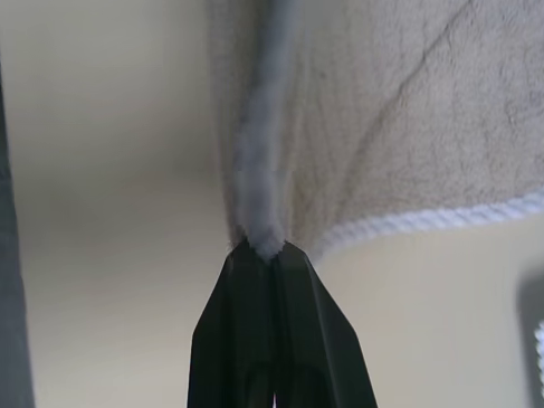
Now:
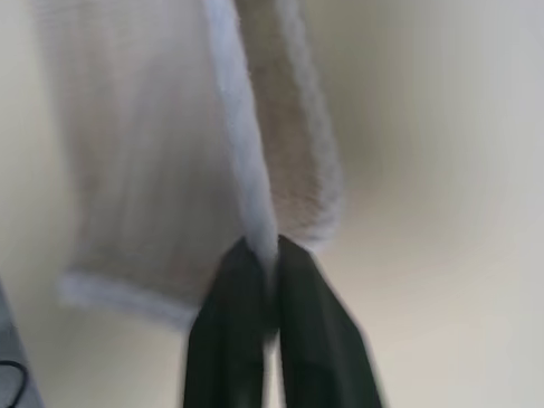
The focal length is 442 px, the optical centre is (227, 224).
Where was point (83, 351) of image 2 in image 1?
[99, 200]
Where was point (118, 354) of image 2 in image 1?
[139, 211]
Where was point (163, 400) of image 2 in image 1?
[174, 268]
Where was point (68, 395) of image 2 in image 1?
[67, 245]
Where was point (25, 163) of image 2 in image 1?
out of view
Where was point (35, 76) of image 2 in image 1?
out of view
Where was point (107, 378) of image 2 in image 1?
[119, 234]
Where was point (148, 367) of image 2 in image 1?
[167, 230]
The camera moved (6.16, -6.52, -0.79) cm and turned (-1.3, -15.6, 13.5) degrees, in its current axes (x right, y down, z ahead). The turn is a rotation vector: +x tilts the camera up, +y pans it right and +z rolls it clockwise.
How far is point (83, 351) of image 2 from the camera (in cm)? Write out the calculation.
Same point in image 1: (99, 200)
Lens distortion: small
Without the rotation = (99, 200) rotated by (1.3, 15.6, -13.5) degrees = (219, 207)
Parallax in y = 207 - 351 = -144 px
Pixels from centre = 207 - 224 = -17 px
Depth = (focal length * move down - pixels from centre * move ahead) / parallax = (442 * (-6.52) - (-17) * (-0.79)) / (-144) = (-2881.84 - 13.43) / (-144) = -2895.27 / (-144) = 20.1 cm
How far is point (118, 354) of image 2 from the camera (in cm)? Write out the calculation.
Same point in image 1: (139, 211)
Lens distortion: small
Without the rotation = (139, 211) rotated by (1.3, 15.6, -13.5) degrees = (258, 208)
Parallax in y = 208 - 354 = -146 px
Pixels from centre = 208 - 224 = -16 px
Depth = (focal length * move down - pixels from centre * move ahead) / parallax = (442 * (-6.52) - (-16) * (-0.79)) / (-146) = (-2881.84 - 12.64) / (-146) = -2894.48 / (-146) = 19.8 cm
